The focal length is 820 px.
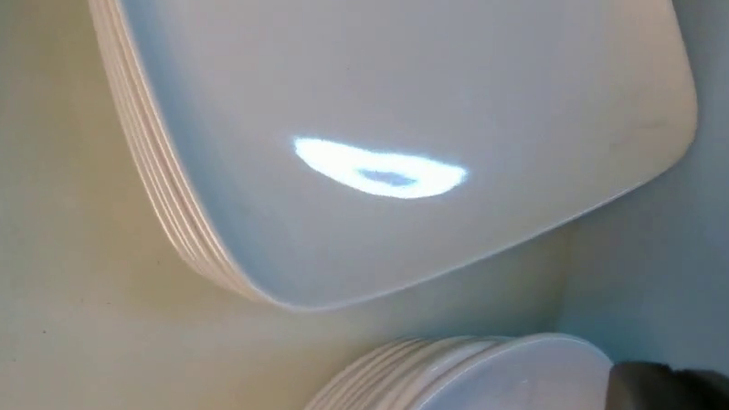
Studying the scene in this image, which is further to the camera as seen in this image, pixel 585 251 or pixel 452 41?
pixel 585 251

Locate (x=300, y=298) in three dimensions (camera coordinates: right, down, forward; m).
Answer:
(-0.021, 0.031, 0.274)

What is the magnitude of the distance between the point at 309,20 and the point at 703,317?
196 millimetres

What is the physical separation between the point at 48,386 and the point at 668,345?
0.243 meters

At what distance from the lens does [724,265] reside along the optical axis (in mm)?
330

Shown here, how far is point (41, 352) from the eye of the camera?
0.288m

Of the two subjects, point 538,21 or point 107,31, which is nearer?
point 107,31

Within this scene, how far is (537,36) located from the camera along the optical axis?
33.3cm

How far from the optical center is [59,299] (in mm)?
291

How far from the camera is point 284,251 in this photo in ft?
0.905

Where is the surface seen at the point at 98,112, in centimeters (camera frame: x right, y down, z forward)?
(-9.6, -3.3, 29.8)

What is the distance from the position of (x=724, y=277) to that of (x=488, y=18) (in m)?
0.139

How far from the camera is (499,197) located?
12.70 inches

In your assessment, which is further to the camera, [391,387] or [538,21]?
[538,21]

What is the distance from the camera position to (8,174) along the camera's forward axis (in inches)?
11.24

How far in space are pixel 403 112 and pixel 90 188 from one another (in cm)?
11.7

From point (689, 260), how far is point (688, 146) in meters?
0.049

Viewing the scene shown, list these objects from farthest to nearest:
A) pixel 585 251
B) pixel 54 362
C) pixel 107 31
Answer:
pixel 585 251
pixel 54 362
pixel 107 31

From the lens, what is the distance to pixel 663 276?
35.4 cm

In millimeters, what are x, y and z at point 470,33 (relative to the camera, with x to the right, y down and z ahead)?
(41, -67, 320)

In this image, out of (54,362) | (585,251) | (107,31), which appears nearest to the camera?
(107,31)

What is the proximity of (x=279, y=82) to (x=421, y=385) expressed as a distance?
0.114 meters

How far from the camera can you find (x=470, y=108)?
1.050 feet
